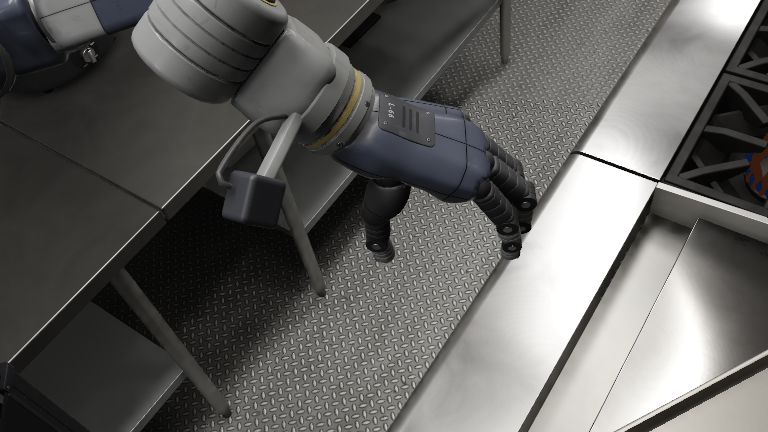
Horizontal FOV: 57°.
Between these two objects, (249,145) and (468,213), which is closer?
(249,145)

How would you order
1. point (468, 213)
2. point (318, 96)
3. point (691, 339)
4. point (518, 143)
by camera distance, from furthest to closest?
point (518, 143)
point (468, 213)
point (691, 339)
point (318, 96)

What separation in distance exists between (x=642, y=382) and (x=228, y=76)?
713 millimetres

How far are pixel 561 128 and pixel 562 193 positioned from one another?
1.40 meters

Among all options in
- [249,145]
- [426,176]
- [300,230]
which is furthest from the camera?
[249,145]

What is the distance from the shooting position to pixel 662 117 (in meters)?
1.13

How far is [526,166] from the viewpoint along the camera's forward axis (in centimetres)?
232.0

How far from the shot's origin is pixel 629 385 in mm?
900

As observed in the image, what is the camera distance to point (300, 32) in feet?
1.35

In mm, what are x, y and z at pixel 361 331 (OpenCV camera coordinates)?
(-64, 330, 2032)

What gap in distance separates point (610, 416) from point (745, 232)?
347 mm

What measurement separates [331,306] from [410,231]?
13.65 inches

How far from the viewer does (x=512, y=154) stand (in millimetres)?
2358

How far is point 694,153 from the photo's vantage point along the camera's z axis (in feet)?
3.63

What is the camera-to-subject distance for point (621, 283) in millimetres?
1022

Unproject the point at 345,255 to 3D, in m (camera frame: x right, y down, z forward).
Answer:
(-0.119, 0.122, 2.199)

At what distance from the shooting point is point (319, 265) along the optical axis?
7.181 feet

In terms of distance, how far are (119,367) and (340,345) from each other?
1.951 ft

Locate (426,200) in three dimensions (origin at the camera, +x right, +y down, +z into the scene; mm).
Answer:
(137, -50, 2288)

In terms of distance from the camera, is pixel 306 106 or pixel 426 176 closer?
pixel 306 106

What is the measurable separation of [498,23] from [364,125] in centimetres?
247.7

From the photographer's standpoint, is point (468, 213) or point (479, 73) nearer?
point (468, 213)

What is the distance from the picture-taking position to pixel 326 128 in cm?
42.7
